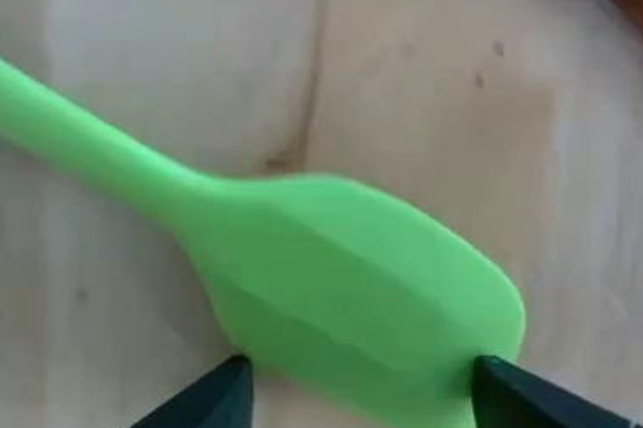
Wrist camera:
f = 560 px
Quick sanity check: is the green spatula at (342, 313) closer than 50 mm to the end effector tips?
yes

